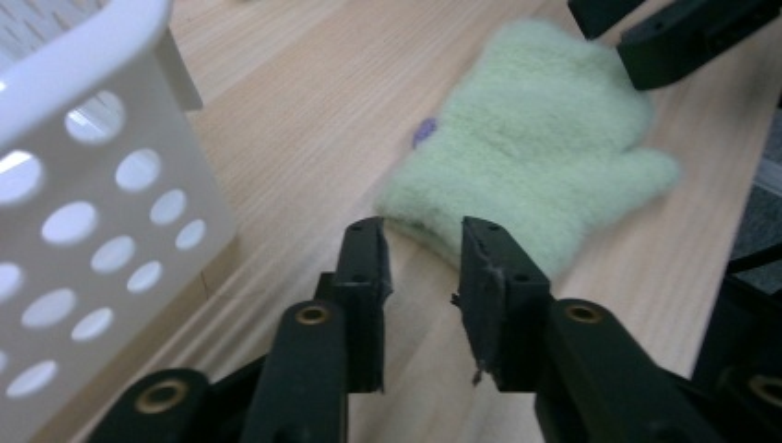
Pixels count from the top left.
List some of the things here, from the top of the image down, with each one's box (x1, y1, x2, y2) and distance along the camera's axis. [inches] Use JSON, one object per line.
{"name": "white plastic basket", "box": [0, 0, 234, 443], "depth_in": 3.0}
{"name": "light green mitten", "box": [376, 20, 679, 277], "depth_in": 5.2}

